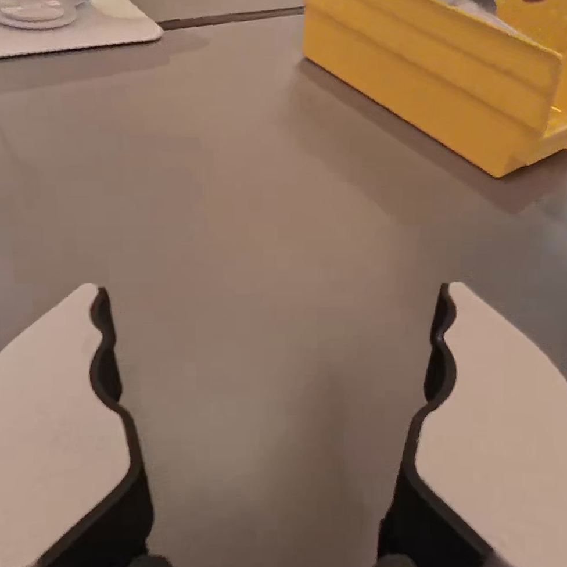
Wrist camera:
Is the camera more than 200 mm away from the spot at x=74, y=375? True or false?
False
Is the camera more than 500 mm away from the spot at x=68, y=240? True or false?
False
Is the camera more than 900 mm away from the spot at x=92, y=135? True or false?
False
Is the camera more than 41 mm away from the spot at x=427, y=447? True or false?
True
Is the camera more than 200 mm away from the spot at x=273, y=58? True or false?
True
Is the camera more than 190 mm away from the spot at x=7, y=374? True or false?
False
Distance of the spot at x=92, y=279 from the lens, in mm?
270 mm
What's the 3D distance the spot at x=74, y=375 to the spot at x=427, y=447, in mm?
65 mm
